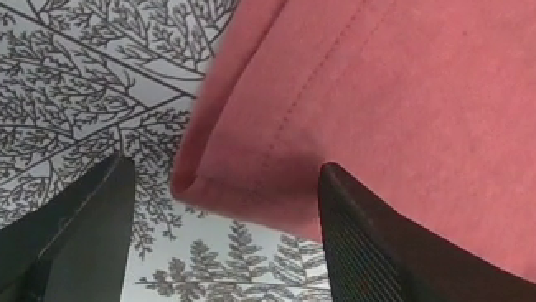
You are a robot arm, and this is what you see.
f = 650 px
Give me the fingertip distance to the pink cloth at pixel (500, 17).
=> 0.071 meters
